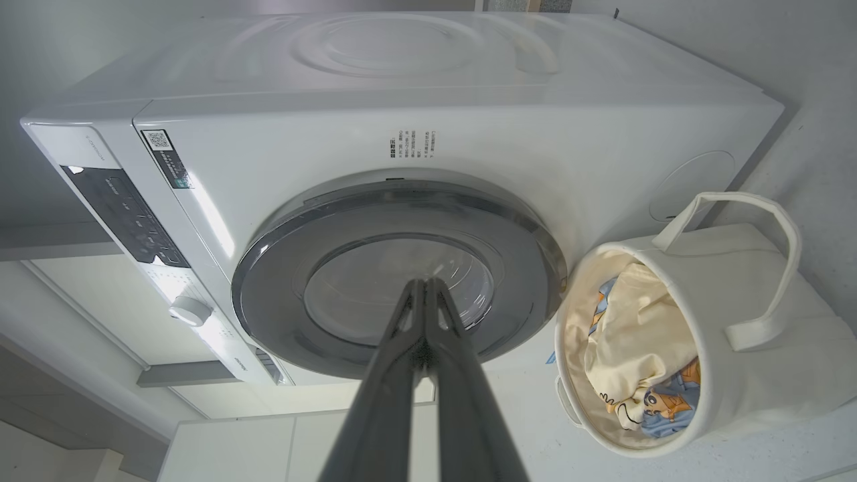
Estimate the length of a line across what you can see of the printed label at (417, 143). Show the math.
Real size ≈ 4.9 cm
Opposite edges: (389, 143), (436, 143)
Size in the image = 436 - 389 = 47 px
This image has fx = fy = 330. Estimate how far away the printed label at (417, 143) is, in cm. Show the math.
Distance from the camera = focal length * real size / size in the image = 330 * 4.9 / 47 = 34.4 cm
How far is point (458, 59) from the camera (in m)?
0.41
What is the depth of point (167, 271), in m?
0.44
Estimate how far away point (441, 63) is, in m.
0.40
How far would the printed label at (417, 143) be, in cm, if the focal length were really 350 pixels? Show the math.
Distance from the camera = focal length * real size / size in the image = 350 * 4.9 / 47 = 36.5 cm
